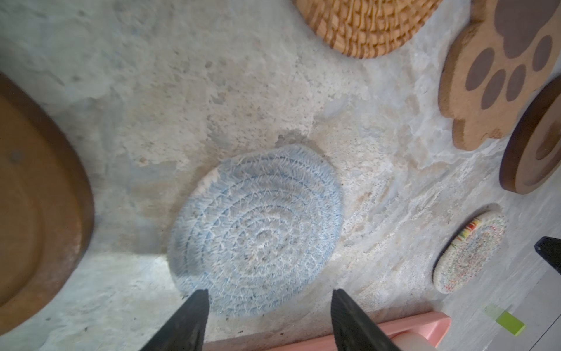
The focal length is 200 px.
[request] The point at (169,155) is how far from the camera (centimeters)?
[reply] 8.6 centimeters
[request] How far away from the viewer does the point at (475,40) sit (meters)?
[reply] 0.116 meters
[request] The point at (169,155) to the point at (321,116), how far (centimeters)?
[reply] 7.8 centimeters
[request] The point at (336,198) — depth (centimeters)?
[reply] 12.1 centimeters
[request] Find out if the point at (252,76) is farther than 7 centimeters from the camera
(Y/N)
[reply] Y
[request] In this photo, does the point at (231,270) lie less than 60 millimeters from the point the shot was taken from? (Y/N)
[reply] N
